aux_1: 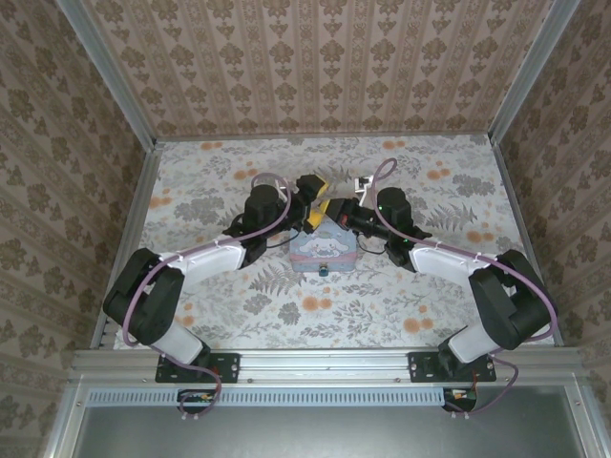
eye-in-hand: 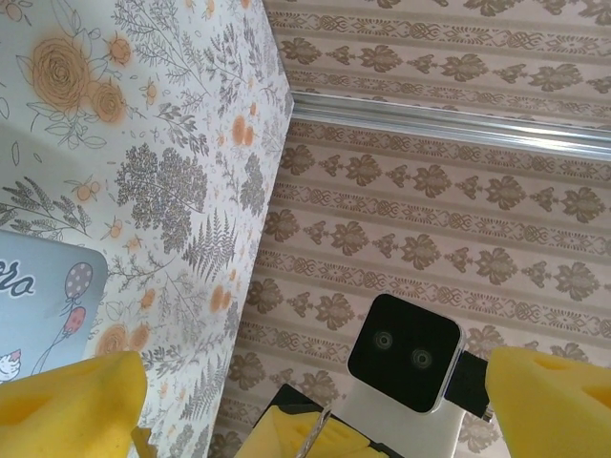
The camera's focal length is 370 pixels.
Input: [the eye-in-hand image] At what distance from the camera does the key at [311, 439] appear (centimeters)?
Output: The depth is 10.4 cm.
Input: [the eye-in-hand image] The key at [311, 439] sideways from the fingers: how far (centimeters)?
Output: About 0.1 cm left, I think.
